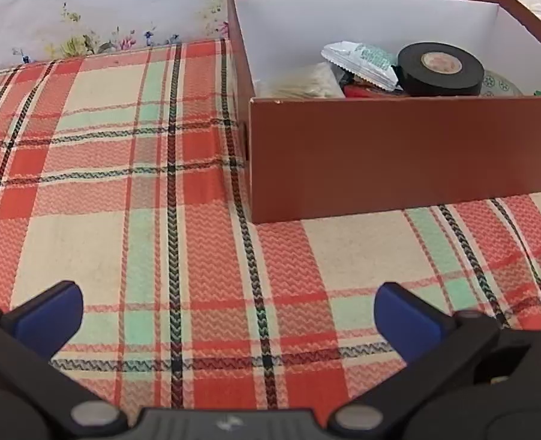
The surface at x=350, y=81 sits 372 mm from the camera.
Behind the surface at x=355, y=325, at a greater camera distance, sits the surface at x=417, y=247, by 41 mm.
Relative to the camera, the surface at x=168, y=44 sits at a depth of 491 mm.
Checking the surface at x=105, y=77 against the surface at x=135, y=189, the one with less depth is the surface at x=135, y=189.
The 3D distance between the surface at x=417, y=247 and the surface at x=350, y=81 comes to 160 mm.
